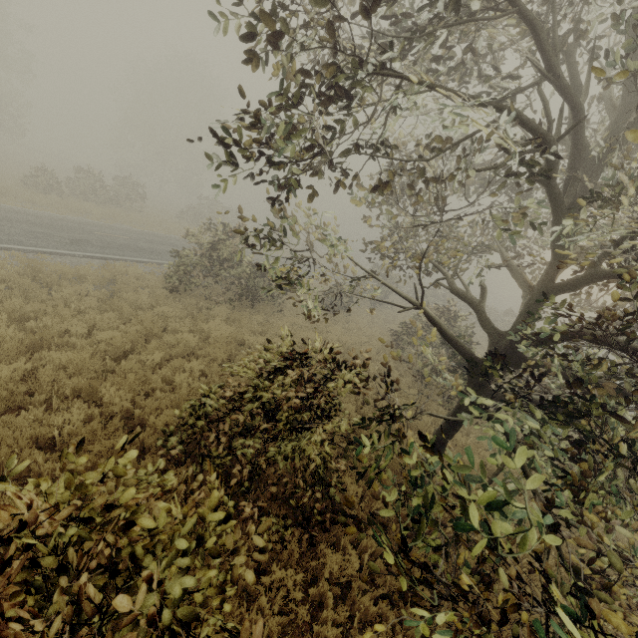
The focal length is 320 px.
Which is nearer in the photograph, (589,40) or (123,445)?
(123,445)

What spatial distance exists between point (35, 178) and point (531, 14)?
27895mm

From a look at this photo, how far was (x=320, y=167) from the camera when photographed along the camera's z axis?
4434mm

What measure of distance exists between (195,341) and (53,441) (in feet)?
14.1

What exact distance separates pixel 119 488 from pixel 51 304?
869 centimetres

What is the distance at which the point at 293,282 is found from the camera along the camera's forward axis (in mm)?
7102

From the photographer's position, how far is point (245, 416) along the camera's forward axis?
4957 mm

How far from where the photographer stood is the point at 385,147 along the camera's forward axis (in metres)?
4.26

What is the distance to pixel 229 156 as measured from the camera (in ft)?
12.0

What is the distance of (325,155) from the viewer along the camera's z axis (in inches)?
168

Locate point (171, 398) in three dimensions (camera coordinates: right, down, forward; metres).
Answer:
(-3.09, 1.67, 6.71)

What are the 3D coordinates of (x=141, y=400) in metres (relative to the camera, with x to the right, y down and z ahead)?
(-3.77, 1.72, 6.76)

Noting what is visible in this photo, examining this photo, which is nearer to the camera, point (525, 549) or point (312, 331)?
point (525, 549)

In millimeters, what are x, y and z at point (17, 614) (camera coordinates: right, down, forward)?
(-1592, 1560, 1684)

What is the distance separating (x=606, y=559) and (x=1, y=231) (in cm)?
1915

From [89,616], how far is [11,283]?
10.5m

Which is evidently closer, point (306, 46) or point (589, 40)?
point (306, 46)

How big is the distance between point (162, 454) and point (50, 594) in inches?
134

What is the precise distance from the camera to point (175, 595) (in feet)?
5.53

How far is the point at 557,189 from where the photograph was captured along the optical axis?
4727 mm

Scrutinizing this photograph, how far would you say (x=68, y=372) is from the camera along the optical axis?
6262 millimetres

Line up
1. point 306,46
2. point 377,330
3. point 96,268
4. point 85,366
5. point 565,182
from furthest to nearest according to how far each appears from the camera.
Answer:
point 377,330 → point 96,268 → point 85,366 → point 565,182 → point 306,46

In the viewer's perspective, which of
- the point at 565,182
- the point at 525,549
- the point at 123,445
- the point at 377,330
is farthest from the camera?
the point at 377,330
